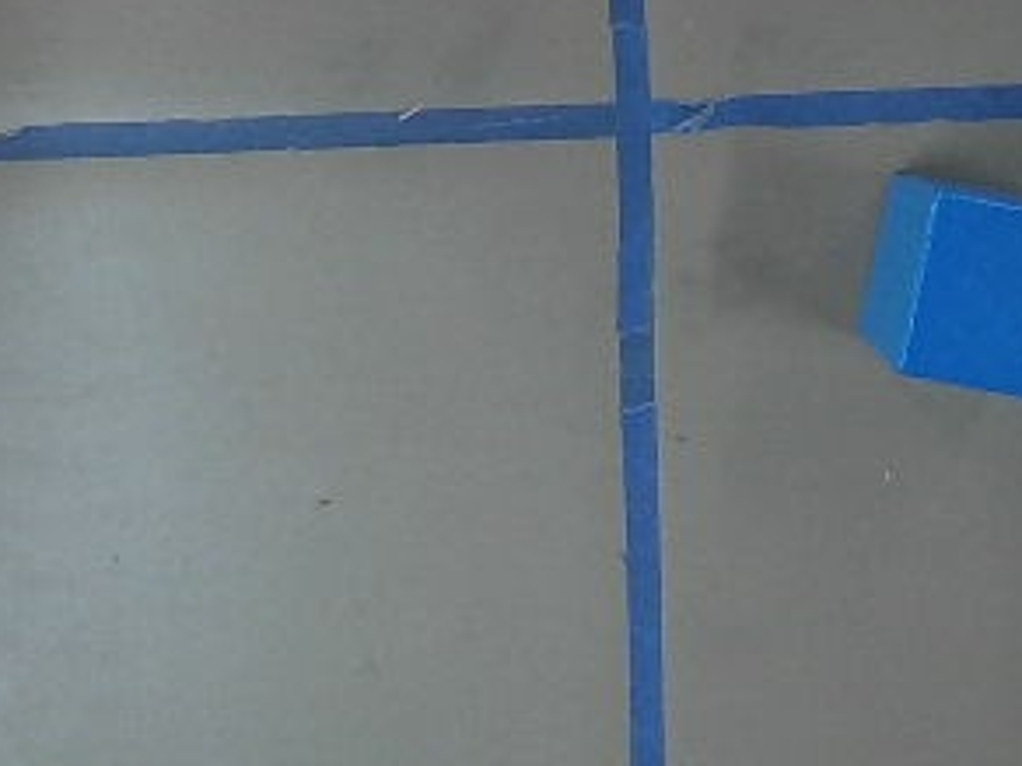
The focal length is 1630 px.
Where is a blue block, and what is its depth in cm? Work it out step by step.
Location: (992, 285)
Edge pixels: (966, 384), (1009, 197)
Size in the image = √((1009 − 966)² + (384 − 197)²) = 192 px
Real size ≈ 4.9 cm
Distance = focal length × real size ÷ size in the image = 1630 × 4.9 ÷ 192 = 41.6 cm
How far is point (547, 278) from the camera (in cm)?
46.9
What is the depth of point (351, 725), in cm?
48.7
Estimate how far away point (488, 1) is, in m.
0.459
